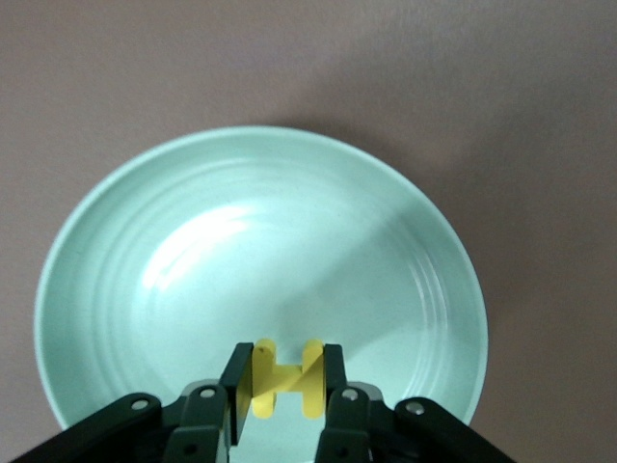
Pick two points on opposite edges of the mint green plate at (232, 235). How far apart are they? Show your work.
Real span ≈ 18.1 cm
Edges: (42, 277), (474, 273)
Apparent span = √((474 − 42)² + (277 − 273)²) = 432 px
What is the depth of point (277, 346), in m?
0.188
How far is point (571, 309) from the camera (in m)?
0.187
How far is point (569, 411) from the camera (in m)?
0.198
